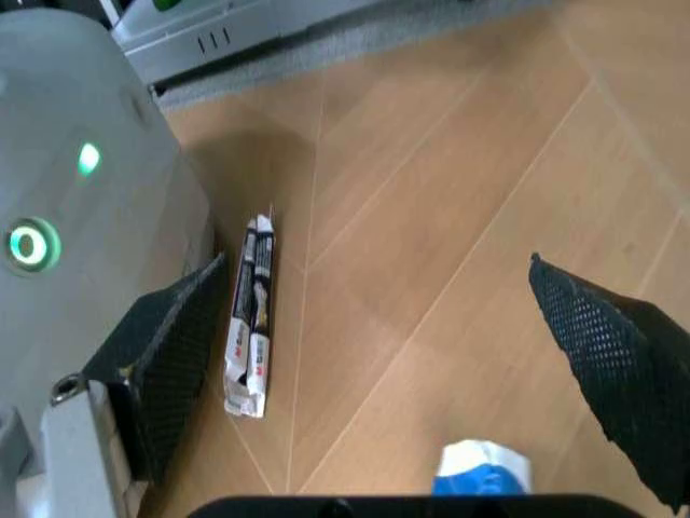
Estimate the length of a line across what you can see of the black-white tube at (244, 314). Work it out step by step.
Actual span ≈ 4.2 cm
Edge pixels: (230, 314), (270, 316)
Span in the image = √((270 − 230)² + (316 − 314)²) = 40 px
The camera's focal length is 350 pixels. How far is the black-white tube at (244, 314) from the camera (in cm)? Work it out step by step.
Depth = focal length × actual span / span in the image = 350 × 4.2 / 40 = 36.8 cm
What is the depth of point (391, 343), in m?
0.346
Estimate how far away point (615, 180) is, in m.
0.370
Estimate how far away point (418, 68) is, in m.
0.585
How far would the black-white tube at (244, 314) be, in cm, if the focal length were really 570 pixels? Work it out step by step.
Depth = focal length × actual span / span in the image = 570 × 4.2 / 40 = 59.9 cm
